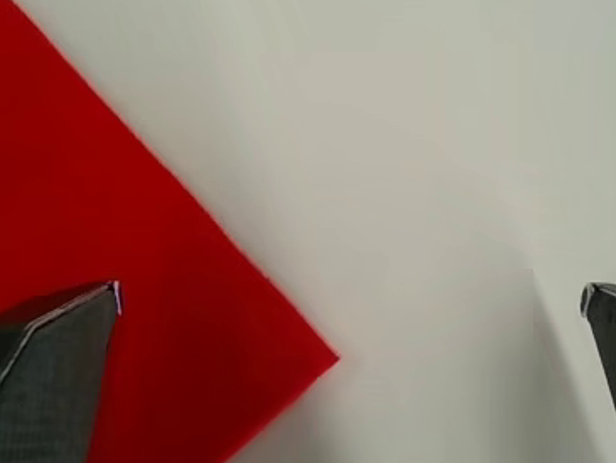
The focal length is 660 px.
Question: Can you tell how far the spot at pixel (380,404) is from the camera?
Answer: 4.2 inches.

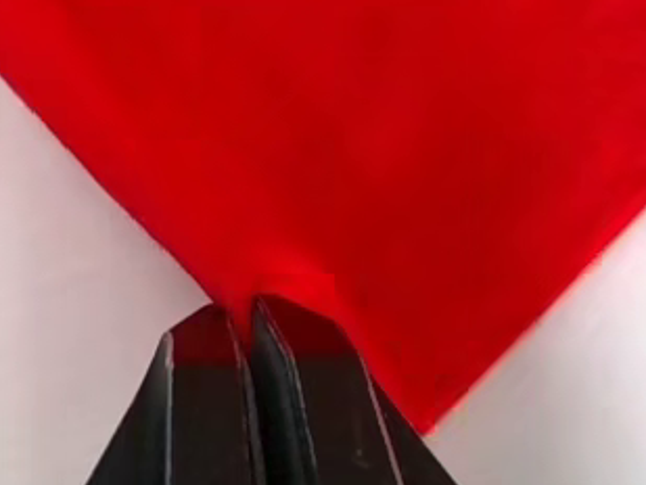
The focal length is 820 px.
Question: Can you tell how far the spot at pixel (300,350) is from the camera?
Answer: 3.0 inches.

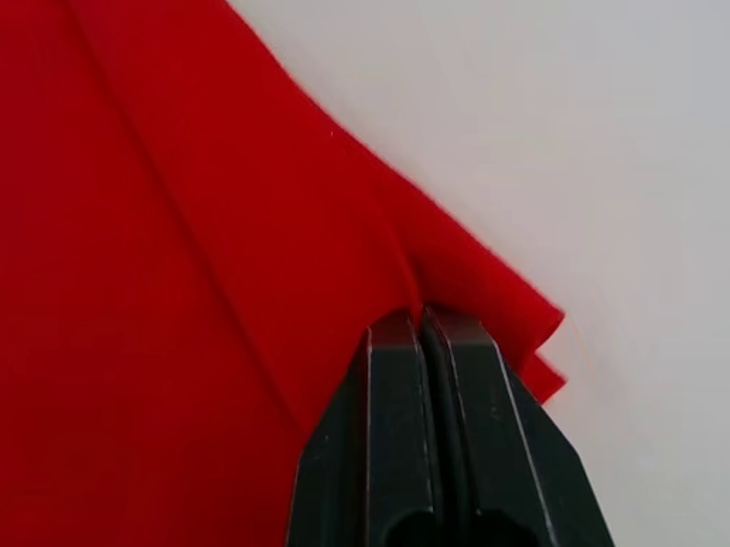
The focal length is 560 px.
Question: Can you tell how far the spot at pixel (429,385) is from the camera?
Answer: 2.8 inches.

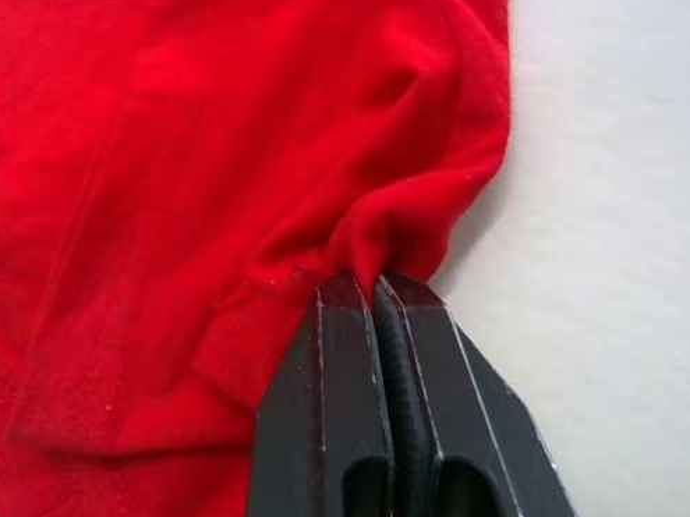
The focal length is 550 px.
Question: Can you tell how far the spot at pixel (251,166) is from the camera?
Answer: 4.5 inches.

